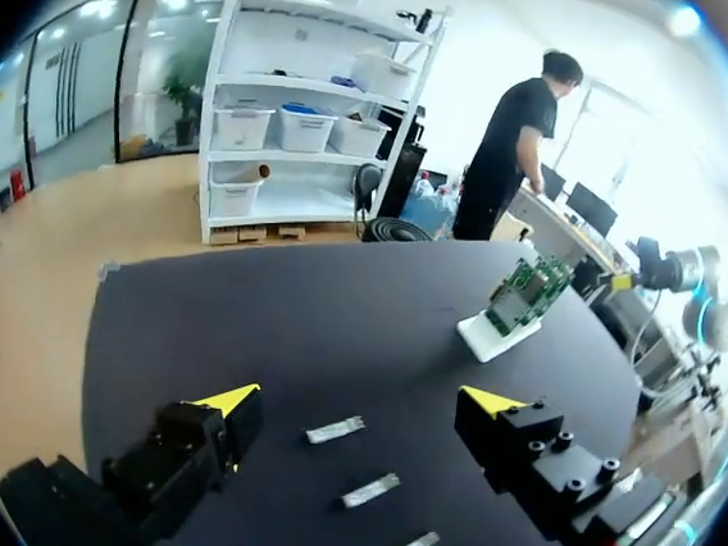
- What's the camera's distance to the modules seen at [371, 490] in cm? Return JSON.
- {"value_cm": 19.2}
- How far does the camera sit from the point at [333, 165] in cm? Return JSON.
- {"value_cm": 199.2}
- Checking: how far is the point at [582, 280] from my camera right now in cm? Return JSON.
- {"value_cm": 190.2}
